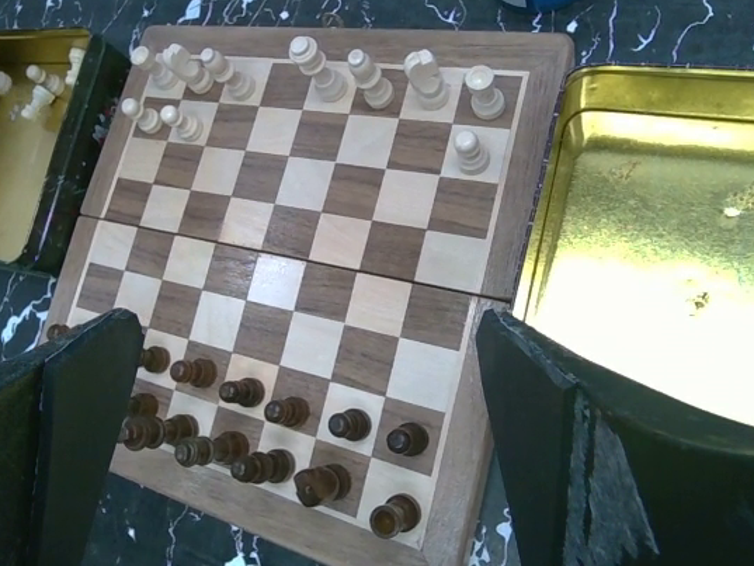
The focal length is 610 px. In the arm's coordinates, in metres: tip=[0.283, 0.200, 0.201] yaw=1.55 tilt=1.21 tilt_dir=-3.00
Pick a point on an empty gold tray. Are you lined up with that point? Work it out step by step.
Empty gold tray: at (723, 261)
Spot straight below the gripper: (451, 381)
Gap right in the image ≈ 0.125 m
Gap up in the image ≈ 0.050 m
Image right, in the arm's axes = (cos(yaw), sin(yaw)) = (cos(1.55), sin(1.55)) = (0.021, 1.000)
Image up, in the arm's axes = (-sin(yaw), cos(yaw)) = (-1.000, 0.021)
Move = gap right × image right + gap up × image up = 0.125 × (0.021, 1.000) + 0.050 × (-1.000, 0.021) = (-0.047, 0.126) m
Target = tip + move = (0.283, 0.200) + (-0.047, 0.126) = (0.236, 0.326) m
Distance to move = √((-0.047)² + 0.126²) = 0.134 m
Lined up (within 0.02 m)? 0.134 ≥ 0.02, so no
